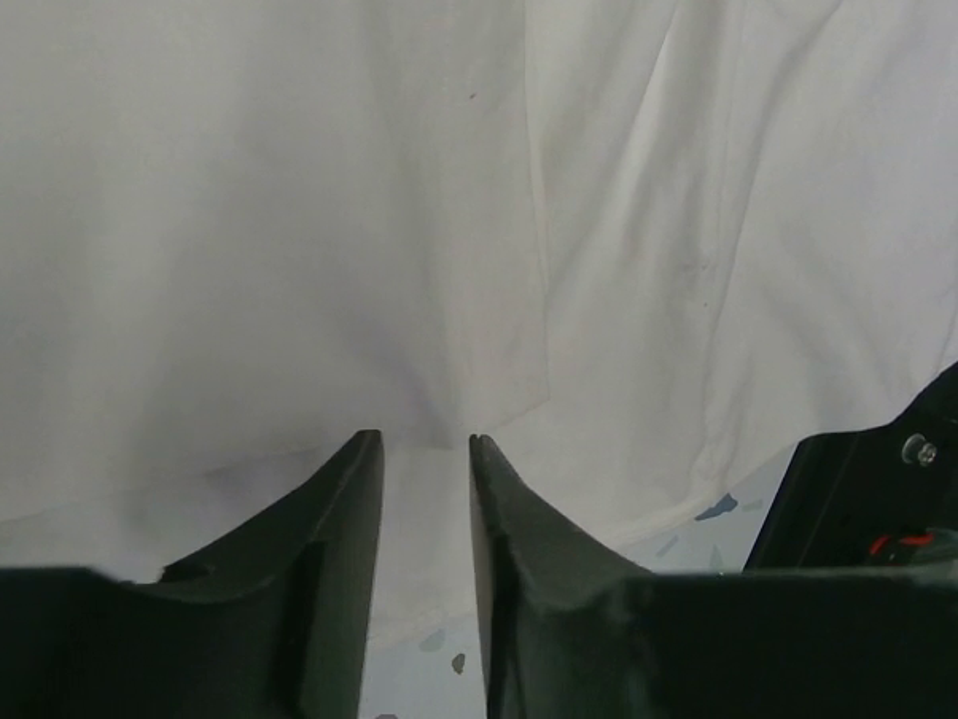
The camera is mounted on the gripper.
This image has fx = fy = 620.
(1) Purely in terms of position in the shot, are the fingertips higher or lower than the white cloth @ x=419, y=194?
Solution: Lower.
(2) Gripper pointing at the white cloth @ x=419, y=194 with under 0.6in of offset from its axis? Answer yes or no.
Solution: No.
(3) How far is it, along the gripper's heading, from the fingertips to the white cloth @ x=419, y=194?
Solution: 2.1in.
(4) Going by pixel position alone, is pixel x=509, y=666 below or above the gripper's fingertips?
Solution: Below.
